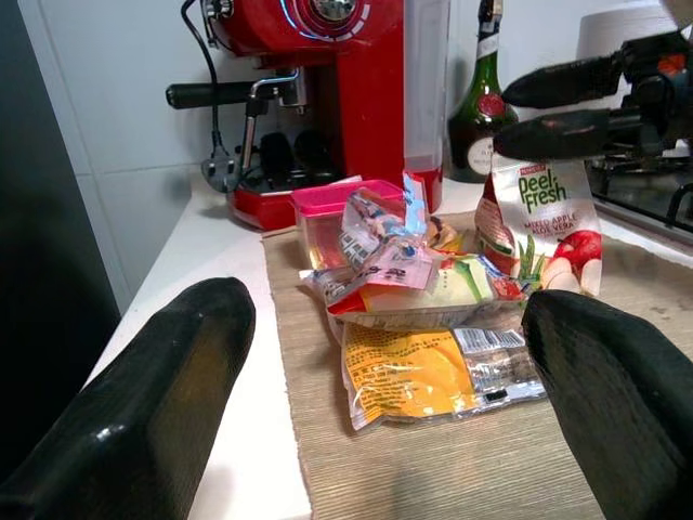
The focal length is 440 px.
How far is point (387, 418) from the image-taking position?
201 mm

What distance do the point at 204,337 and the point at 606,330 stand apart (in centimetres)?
6.7

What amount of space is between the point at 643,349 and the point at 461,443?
14.4 centimetres

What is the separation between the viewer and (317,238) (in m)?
0.346

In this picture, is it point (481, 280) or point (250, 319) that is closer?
point (250, 319)

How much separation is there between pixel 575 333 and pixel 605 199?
1.583 feet

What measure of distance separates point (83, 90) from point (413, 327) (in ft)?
1.994

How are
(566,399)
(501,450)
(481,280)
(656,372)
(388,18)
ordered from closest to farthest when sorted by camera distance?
1. (656,372)
2. (566,399)
3. (501,450)
4. (481,280)
5. (388,18)

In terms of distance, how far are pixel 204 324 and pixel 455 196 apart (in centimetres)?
53.8

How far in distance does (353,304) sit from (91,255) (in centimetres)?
58.1

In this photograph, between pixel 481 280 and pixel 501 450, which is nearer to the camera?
pixel 501 450

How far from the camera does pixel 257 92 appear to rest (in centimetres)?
45.6

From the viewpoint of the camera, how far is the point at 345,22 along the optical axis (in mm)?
417

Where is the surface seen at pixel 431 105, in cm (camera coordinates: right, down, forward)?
(9.0, -16.7, 47.3)

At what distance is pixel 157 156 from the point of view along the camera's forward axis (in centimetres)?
64.3

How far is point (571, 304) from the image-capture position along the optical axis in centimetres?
8.5

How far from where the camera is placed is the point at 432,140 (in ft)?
1.598

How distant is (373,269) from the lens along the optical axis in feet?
0.647

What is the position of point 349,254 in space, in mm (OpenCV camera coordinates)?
(0, -3, 266)

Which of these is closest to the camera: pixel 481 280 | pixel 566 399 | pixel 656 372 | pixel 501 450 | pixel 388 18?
pixel 656 372

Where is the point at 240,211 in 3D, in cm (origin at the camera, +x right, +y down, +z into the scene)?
(-12.4, -5.4, 50.0)

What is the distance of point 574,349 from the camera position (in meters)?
0.080

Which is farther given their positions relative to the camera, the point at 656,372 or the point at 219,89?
the point at 219,89
